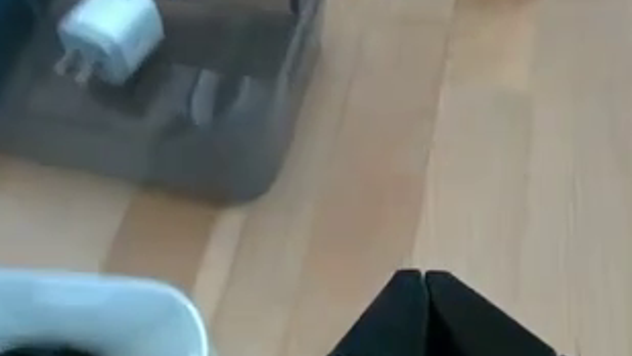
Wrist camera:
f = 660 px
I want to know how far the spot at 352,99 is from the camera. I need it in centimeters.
Around 34.1cm.
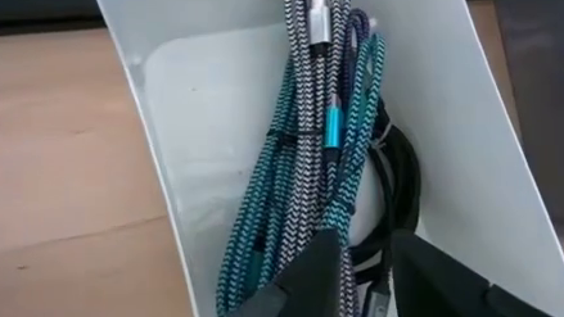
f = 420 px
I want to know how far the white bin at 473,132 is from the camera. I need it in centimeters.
Around 17.5cm.
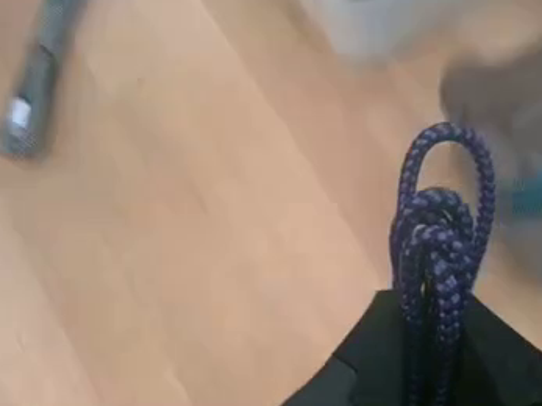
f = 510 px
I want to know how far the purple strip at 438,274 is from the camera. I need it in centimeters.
Around 9.2cm.
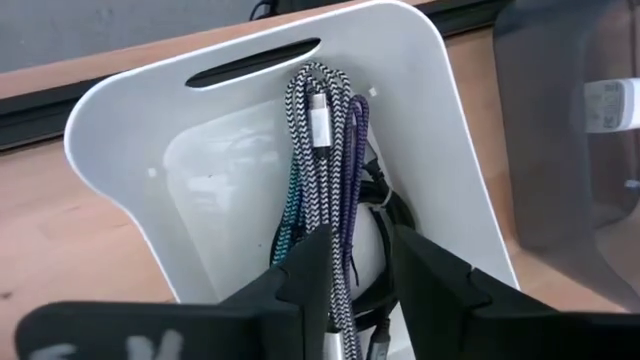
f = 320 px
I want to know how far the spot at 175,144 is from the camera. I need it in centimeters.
Around 16.3cm.
